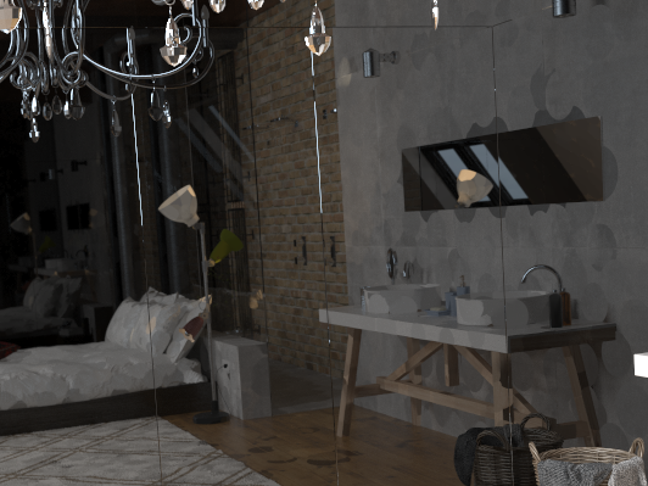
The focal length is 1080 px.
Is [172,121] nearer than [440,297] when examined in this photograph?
Yes

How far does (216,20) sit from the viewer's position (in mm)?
3738

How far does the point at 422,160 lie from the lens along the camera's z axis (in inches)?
160

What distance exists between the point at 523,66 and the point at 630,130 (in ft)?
1.82

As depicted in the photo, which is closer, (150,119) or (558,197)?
(150,119)

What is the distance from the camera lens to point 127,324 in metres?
3.61

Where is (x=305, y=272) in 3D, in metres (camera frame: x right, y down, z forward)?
(-0.07, 0.11, 3.87)

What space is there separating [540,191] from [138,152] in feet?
5.24

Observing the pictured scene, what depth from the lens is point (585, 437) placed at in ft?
14.3

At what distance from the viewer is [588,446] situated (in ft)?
14.3

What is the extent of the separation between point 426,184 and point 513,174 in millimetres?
376

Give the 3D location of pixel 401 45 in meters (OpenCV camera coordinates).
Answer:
(0.28, -0.72, 4.03)

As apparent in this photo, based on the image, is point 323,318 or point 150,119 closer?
point 150,119

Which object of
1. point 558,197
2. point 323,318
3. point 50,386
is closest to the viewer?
point 50,386

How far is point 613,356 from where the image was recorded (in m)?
4.42

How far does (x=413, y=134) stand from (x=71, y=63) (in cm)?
128

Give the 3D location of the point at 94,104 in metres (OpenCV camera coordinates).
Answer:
(-0.76, -0.46, 3.57)

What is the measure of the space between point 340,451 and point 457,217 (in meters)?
0.98

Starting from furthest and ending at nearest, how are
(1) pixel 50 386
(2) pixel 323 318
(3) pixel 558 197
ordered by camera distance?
(3) pixel 558 197
(2) pixel 323 318
(1) pixel 50 386

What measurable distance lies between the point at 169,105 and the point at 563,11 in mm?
1631

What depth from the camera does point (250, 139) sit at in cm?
379

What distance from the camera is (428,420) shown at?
13.4 ft

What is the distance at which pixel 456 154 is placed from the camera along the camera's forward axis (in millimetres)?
4118
